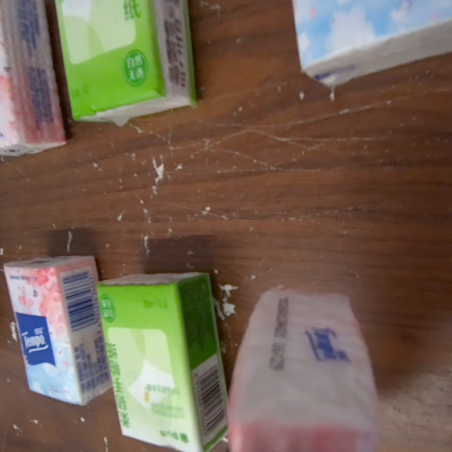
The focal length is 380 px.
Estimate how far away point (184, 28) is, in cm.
15.9
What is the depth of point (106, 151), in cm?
20.4
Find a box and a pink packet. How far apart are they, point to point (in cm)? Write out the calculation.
Box: pixel (155, 308), depth ≈ 16.3 cm
Pink packet: pixel (304, 399), depth ≈ 6.6 cm
Offset in the image plane ≈ 5.5 cm
Depth offset = 16.3 - 6.6 = 9.7 cm
Total distance = sqrt(offset in the image plane^2 + depth offset^2) = sqrt(5.5^2 + 9.7^2) = 11.2 cm
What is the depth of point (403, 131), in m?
0.13
